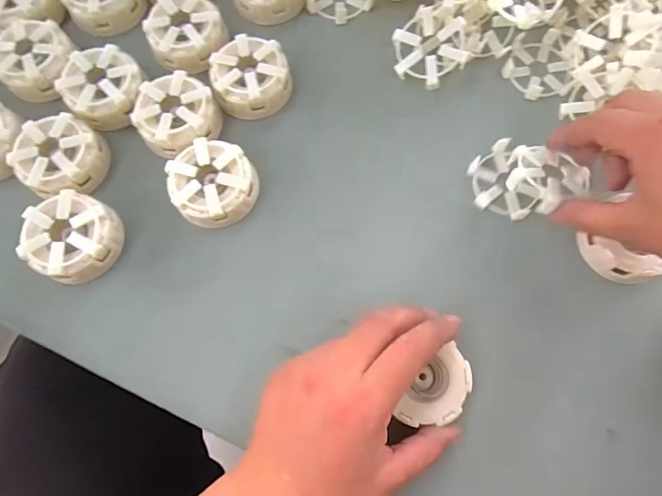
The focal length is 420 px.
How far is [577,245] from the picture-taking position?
309mm

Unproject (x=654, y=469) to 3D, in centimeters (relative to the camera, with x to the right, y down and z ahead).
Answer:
(21.4, 14.6, 27.5)

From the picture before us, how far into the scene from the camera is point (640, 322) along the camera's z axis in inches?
11.61

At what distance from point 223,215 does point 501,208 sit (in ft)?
0.681

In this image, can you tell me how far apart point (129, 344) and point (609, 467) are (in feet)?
1.114

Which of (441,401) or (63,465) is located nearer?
(441,401)

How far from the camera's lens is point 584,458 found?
27.8 cm

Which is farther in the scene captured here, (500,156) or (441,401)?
(500,156)

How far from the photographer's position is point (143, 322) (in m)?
0.307

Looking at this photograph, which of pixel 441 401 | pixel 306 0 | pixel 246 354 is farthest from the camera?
pixel 306 0

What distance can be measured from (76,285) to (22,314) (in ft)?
0.127

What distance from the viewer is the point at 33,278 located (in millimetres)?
298

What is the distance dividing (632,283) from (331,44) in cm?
29.7

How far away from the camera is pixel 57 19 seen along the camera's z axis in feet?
1.135

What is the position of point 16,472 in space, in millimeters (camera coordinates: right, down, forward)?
(-227, 163, 301)

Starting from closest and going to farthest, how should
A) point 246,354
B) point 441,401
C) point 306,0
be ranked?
point 441,401 < point 246,354 < point 306,0

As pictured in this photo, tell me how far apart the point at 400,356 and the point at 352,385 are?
0.031m

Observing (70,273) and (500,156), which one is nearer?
(70,273)

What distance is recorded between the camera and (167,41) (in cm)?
32.4

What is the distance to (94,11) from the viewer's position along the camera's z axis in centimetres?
32.7

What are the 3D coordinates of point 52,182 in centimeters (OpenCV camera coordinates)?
(-19.9, -4.7, 29.7)

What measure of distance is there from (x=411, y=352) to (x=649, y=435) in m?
0.188

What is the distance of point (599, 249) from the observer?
29.3 centimetres
